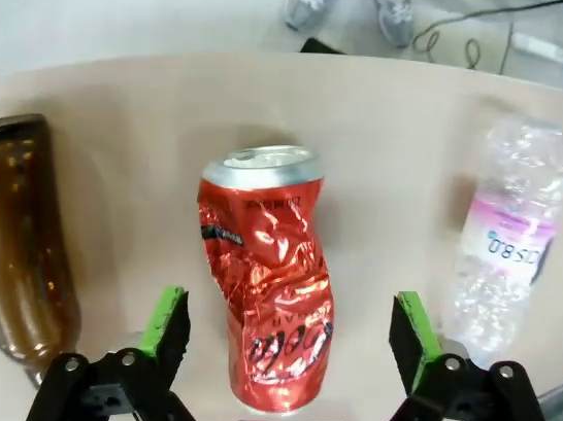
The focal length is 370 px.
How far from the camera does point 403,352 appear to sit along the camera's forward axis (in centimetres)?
11.6

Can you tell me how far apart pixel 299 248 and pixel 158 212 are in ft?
0.251

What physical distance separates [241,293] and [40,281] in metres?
0.093

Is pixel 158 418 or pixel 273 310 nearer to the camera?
pixel 158 418

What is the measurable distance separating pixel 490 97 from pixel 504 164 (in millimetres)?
39

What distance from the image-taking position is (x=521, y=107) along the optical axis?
0.194m

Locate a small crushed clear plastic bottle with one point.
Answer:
[507,247]

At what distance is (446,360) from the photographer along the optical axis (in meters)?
0.091

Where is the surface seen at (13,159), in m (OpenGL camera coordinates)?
(-0.109, 0.021, -0.124)

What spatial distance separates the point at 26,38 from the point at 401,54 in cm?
92.9

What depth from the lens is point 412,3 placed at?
0.843 metres

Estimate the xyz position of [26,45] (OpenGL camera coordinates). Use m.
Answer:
(-0.588, 0.388, -0.668)

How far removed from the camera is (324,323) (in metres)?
0.152

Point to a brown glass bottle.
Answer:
(12, 233)

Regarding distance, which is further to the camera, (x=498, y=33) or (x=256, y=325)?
(x=498, y=33)

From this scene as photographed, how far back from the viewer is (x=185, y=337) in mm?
124

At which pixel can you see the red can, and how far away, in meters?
[270,287], 0.142 meters

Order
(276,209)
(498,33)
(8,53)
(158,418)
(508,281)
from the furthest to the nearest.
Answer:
(498,33)
(8,53)
(508,281)
(276,209)
(158,418)

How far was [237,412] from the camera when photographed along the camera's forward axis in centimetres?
22.1

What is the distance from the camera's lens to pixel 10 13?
24.96 inches
